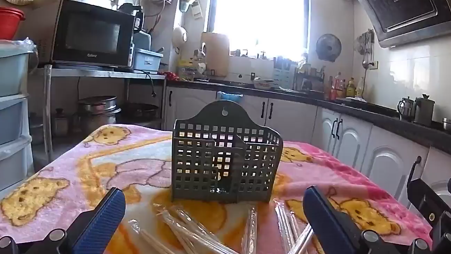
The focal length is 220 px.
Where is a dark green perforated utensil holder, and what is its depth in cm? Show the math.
Location: (225, 160)
Endpoints: (171, 149), (280, 154)
Apparent size = sqrt((280 - 171)^2 + (154 - 149)^2) = 109 px
Real size ≈ 17.6 cm
Distance = focal length * real size / apparent size = 220 * 17.6 / 109 = 35.5 cm
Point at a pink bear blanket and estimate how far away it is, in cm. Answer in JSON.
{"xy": [36, 213], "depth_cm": 22.1}
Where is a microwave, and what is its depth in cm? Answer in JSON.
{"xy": [91, 36], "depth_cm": 74.1}
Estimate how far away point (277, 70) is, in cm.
208.1
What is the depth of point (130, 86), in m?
1.796
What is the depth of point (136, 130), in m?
0.726
